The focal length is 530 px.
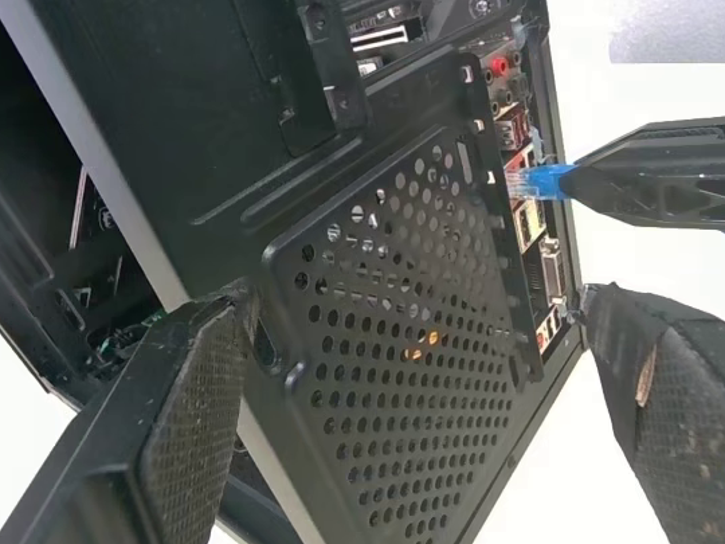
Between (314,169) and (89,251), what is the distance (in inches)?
10.38

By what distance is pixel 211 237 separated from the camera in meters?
0.12

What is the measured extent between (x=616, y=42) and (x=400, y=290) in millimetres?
722

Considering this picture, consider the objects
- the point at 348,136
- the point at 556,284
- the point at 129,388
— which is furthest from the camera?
the point at 556,284

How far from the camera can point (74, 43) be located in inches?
3.67

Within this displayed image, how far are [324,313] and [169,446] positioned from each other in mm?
80

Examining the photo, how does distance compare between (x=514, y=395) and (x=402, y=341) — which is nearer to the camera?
(x=402, y=341)

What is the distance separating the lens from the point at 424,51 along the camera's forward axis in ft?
0.55

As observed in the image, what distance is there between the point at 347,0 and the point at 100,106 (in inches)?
3.18

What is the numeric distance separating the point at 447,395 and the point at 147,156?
13.5 centimetres

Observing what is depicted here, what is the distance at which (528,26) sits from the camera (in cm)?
21.0

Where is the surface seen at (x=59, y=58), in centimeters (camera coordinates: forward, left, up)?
(9.2, 5.3, 3.7)

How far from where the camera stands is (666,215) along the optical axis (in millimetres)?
150

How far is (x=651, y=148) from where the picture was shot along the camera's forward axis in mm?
160

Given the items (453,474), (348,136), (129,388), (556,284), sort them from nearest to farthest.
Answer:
(129,388) < (348,136) < (453,474) < (556,284)

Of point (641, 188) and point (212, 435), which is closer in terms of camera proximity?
point (212, 435)

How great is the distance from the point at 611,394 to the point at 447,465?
12.3 centimetres

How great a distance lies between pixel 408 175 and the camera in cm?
16.2

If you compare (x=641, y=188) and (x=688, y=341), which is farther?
(x=641, y=188)

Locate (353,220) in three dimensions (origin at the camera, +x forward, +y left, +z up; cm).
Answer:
(14.7, 0.2, 1.4)

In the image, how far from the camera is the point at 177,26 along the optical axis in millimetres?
107

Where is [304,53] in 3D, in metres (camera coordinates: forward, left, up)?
(0.128, 0.014, 0.054)

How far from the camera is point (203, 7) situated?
110mm
